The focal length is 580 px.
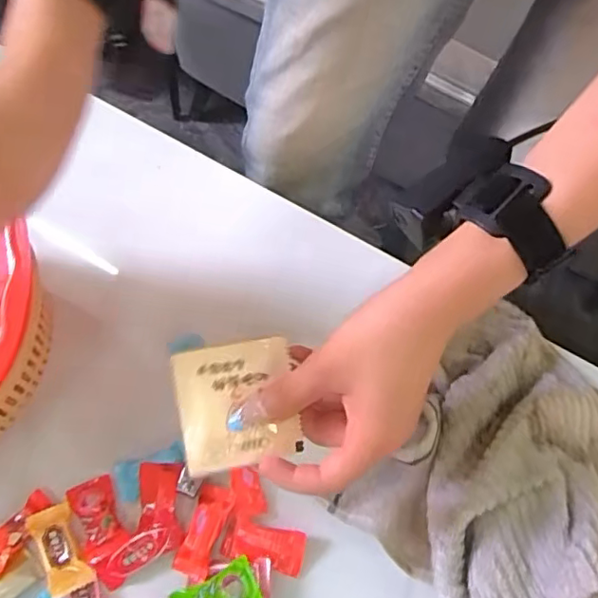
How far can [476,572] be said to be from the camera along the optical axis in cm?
33.3

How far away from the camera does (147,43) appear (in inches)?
13.17

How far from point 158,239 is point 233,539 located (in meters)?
0.246

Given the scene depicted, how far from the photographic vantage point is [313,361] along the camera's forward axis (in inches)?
11.81

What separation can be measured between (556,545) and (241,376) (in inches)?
7.92

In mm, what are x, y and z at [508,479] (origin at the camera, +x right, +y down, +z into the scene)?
(125, 108, 345)

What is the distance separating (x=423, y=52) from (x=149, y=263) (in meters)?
0.282

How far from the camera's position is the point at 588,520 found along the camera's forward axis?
13.04 inches

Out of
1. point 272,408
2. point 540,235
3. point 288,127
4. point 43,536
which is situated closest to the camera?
point 540,235

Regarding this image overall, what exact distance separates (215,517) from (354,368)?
15.5 centimetres

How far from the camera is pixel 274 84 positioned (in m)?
0.463

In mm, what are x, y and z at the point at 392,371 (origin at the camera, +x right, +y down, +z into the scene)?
(45, 35, 281)

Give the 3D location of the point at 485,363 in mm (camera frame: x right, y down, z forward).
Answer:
(128, 44, 397)

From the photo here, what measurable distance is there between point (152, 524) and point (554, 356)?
0.304m

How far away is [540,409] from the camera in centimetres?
37.6

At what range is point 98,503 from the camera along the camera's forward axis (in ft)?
1.216

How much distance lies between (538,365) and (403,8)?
0.277m

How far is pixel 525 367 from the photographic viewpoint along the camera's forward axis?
0.411m

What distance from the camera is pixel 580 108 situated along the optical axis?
28.9 cm

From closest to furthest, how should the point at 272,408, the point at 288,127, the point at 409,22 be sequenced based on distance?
1. the point at 272,408
2. the point at 409,22
3. the point at 288,127

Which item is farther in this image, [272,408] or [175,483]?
[175,483]

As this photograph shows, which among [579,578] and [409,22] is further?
[409,22]

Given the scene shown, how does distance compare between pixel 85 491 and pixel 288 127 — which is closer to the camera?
pixel 85 491
